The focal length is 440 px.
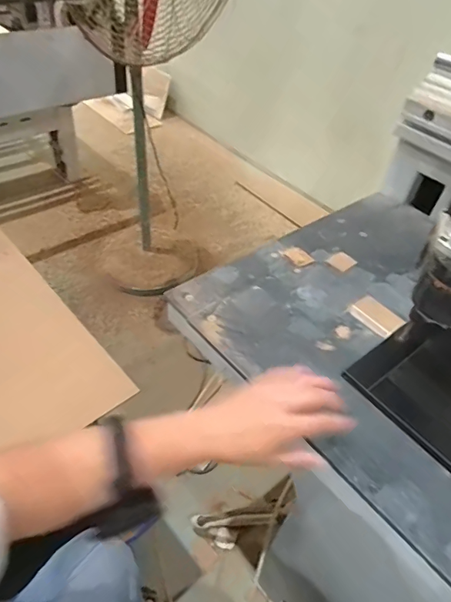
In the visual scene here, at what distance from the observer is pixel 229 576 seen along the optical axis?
1043 mm

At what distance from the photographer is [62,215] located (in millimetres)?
2029

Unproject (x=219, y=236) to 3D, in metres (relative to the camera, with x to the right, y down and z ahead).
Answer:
(-0.026, -0.294, 2.012)

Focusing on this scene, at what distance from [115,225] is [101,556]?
1.58 metres

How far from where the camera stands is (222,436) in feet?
1.36

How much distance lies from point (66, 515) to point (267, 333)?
33.6cm

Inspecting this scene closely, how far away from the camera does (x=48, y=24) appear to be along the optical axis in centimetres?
148.8

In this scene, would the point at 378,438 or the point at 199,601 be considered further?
the point at 199,601

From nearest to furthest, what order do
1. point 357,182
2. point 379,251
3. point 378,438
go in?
point 378,438
point 379,251
point 357,182

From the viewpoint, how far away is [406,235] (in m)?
0.80

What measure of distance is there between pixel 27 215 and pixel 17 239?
9.34 inches

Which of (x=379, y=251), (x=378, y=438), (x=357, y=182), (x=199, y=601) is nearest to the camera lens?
(x=378, y=438)

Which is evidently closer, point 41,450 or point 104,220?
point 41,450

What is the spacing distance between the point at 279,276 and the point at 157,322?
0.96 meters

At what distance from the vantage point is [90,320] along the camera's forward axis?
1585 millimetres

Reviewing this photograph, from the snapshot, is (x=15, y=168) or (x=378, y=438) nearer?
(x=378, y=438)

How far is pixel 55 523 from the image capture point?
392mm

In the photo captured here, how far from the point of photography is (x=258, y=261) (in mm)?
726

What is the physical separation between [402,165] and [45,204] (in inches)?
67.74

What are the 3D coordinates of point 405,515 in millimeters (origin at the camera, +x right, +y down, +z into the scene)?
(188, 223, 458)

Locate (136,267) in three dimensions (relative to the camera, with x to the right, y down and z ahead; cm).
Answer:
(-35.7, -13.5, 176.6)

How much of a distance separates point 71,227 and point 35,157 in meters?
0.78

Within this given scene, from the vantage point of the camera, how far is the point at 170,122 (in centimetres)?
266.9
